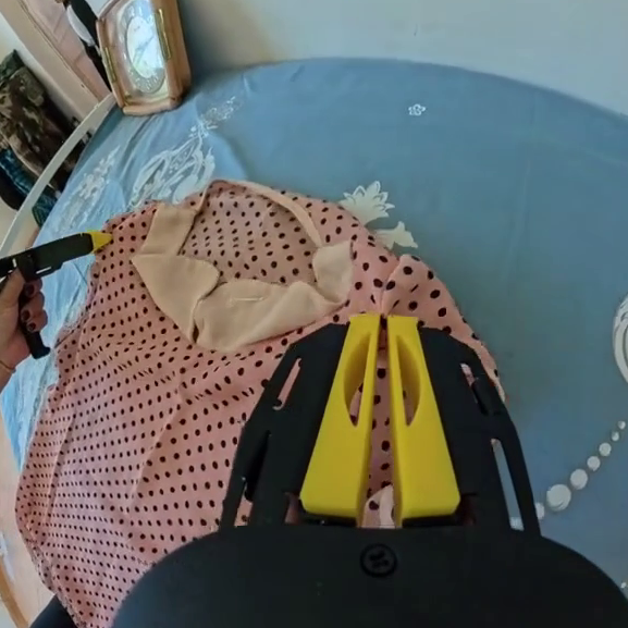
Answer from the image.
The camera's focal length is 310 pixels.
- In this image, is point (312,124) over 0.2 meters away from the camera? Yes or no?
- yes
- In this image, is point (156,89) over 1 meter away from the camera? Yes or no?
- no
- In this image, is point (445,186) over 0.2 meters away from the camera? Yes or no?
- yes
